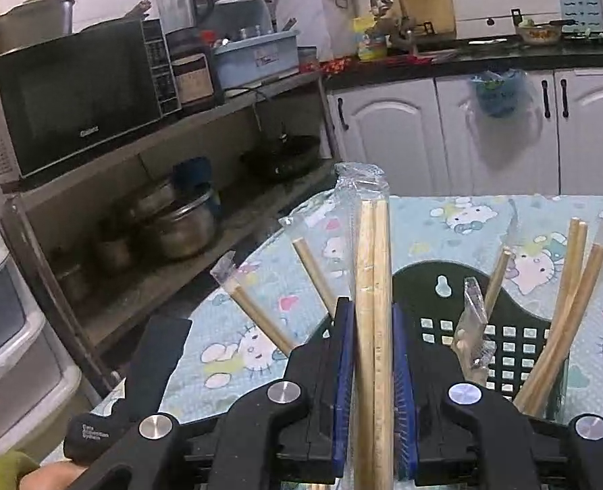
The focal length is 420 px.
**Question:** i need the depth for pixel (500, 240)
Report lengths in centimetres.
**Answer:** 53.4 cm

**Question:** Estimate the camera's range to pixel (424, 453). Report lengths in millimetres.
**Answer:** 68 mm

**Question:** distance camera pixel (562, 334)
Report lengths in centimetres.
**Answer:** 20.0 cm

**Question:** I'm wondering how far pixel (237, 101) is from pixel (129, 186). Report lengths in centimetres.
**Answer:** 46.8 cm

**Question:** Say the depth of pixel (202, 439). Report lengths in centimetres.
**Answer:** 7.6 cm

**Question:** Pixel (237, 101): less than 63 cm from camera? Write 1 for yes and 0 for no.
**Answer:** 0

